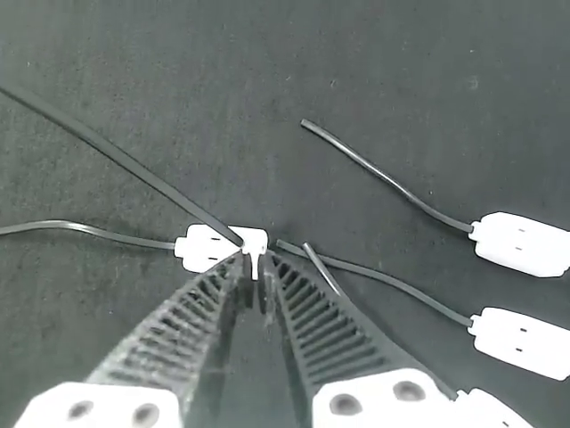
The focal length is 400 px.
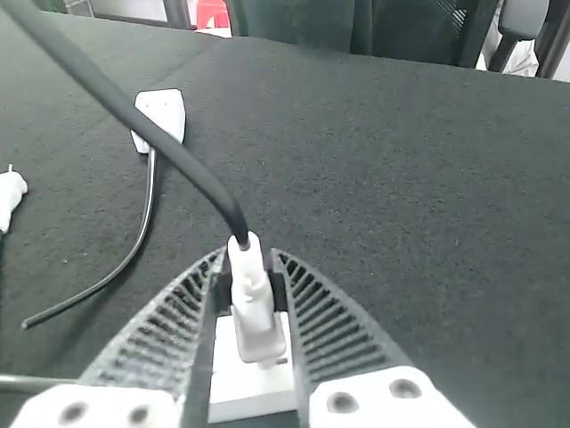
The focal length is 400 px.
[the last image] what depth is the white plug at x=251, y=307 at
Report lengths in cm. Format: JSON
{"value_cm": 11.6}
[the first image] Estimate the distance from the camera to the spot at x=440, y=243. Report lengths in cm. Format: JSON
{"value_cm": 26.3}
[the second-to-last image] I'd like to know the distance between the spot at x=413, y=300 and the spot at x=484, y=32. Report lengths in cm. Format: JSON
{"value_cm": 20.1}
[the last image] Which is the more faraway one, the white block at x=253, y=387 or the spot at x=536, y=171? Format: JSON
{"value": "spot at x=536, y=171"}
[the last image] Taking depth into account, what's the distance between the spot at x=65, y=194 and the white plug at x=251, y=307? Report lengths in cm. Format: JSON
{"value_cm": 16.0}
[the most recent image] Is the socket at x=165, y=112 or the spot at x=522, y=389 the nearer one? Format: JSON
{"value": "spot at x=522, y=389"}
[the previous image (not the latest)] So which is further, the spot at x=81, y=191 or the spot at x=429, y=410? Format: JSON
{"value": "spot at x=81, y=191"}
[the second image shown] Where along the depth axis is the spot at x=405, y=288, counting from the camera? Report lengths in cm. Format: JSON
{"value_cm": 17.2}
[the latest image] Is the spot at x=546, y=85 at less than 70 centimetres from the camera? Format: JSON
{"value": true}
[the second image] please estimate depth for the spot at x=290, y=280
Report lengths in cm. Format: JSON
{"value_cm": 11.4}
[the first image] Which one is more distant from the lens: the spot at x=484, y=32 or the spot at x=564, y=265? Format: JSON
{"value": "spot at x=484, y=32"}
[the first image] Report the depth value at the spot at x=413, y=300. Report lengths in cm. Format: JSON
{"value_cm": 25.5}
